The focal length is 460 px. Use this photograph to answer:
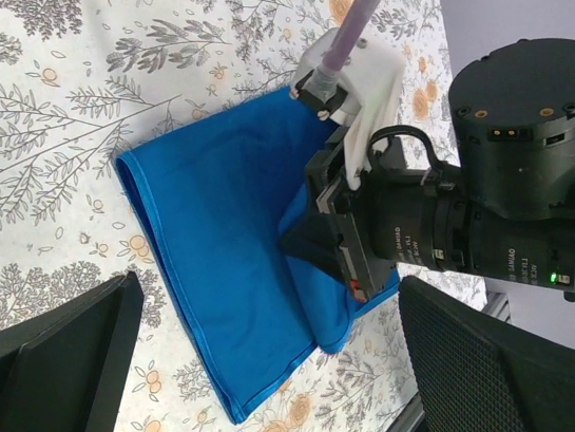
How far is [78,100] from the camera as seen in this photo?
0.281m

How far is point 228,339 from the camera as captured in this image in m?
0.362

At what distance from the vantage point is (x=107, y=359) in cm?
11.6

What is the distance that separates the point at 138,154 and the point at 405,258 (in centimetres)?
18.6

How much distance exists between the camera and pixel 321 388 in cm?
44.6

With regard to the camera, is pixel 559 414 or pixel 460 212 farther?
pixel 460 212

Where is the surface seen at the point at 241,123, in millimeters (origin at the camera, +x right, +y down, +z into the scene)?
(-38, -76, 372)

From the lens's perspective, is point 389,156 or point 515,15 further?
point 515,15

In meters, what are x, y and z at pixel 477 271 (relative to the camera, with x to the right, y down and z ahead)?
(0.099, 0.029, 0.240)

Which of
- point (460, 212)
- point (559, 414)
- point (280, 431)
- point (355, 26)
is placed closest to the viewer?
point (559, 414)

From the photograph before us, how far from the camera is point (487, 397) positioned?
8.7cm

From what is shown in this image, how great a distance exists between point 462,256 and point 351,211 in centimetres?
6.2

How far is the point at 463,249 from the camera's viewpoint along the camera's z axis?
0.240m

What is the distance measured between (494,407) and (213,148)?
29.8 centimetres

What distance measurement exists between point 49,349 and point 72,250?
208 mm

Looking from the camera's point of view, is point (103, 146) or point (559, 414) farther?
point (103, 146)

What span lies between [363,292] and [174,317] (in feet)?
0.454

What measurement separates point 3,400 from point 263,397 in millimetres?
335

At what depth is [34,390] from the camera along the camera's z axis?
8.2cm

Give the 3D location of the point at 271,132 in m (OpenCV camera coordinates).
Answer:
(-0.014, -0.072, 0.396)

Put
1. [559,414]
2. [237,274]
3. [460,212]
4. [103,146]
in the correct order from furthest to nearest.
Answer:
[237,274] → [103,146] → [460,212] → [559,414]

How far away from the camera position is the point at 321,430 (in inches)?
17.52

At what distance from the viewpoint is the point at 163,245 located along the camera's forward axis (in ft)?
1.042
